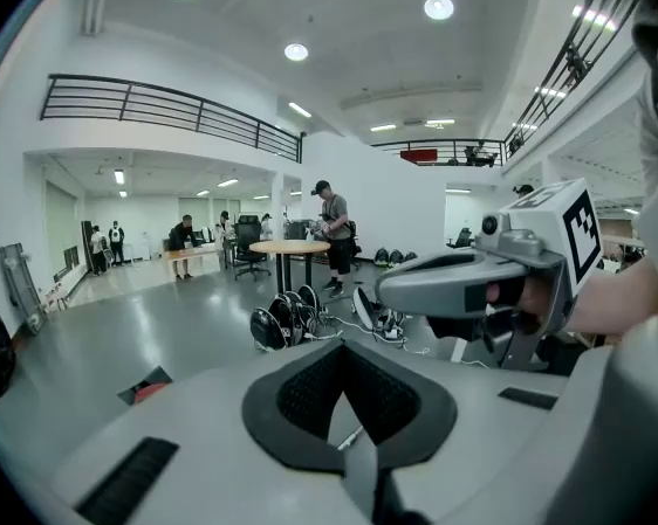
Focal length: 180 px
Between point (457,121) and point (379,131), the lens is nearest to point (457,121).
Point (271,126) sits 4.04 metres from the camera.
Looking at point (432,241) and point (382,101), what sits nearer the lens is point (432,241).
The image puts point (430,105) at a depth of 4.77 metres.
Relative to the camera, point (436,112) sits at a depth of 5.09 metres.
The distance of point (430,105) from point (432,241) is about 5.95 metres.
